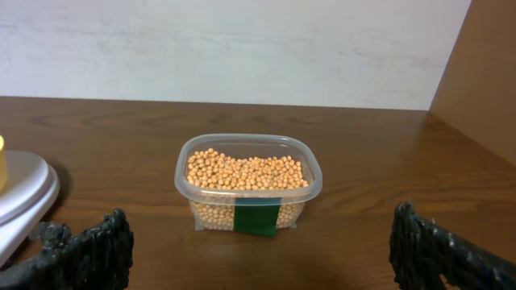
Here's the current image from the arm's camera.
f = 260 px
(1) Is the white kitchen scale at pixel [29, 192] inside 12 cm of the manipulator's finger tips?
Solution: no
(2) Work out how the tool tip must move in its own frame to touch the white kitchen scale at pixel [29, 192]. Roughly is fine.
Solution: left 24 cm; down 9 cm; forward 16 cm
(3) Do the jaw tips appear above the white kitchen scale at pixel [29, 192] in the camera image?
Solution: no
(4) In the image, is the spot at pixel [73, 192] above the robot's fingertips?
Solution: yes
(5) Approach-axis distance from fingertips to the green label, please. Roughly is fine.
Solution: 15 cm
